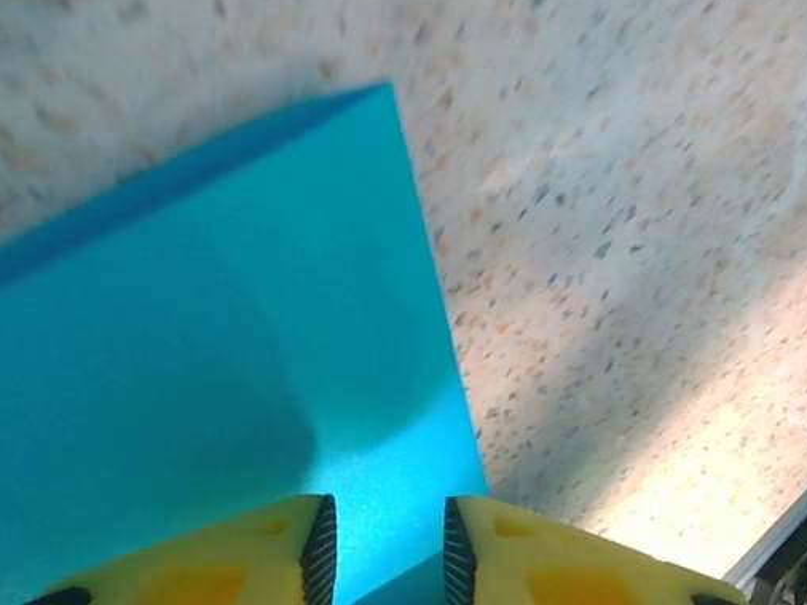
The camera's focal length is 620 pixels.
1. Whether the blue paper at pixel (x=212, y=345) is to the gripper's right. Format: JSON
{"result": false}
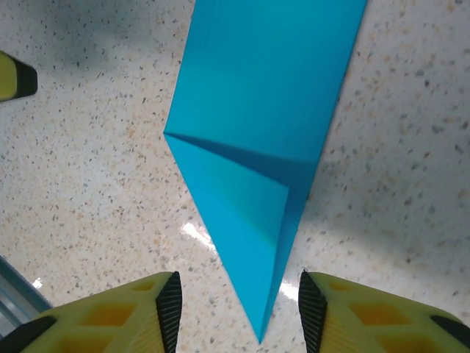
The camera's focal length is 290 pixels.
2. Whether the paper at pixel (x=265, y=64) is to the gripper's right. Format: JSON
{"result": true}
